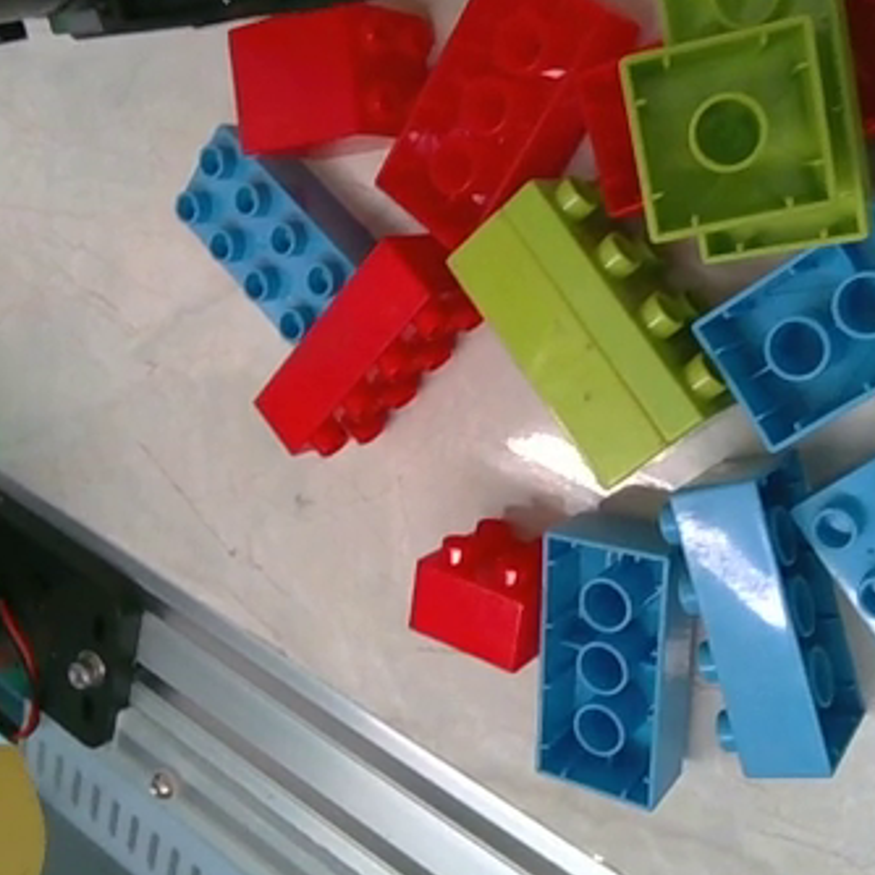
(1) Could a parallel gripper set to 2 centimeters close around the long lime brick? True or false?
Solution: False.
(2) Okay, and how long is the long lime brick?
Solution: Measured end to end, the long lime brick is approximately 6.3 centimeters.
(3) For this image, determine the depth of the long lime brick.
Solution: From the viewpoint of this photo, the long lime brick is 21.8 centimeters away.
